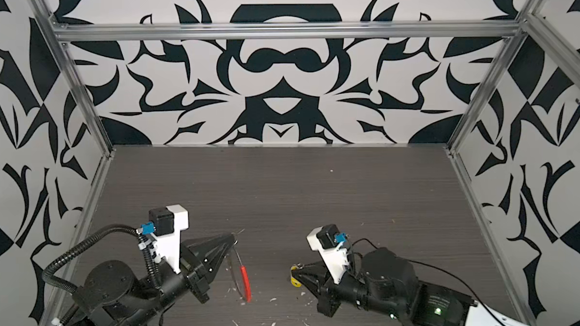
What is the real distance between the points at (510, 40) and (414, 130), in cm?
36.6
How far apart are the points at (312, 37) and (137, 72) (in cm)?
50.7
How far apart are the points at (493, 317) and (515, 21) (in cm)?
81.5
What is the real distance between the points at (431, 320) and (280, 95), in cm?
77.9
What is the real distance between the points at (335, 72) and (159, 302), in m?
0.821
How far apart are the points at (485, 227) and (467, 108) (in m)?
0.373
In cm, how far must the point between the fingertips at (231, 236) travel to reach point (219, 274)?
6.4
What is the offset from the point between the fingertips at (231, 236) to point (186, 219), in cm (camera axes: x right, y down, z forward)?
-5.6, -3.6, -8.3
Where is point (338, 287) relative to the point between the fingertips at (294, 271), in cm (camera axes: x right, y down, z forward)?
6.7, 0.6, -8.6
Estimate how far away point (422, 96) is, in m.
1.131
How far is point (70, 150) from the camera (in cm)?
106.7
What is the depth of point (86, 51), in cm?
101.0
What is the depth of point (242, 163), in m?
1.241
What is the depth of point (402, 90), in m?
1.125
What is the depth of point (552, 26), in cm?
86.3
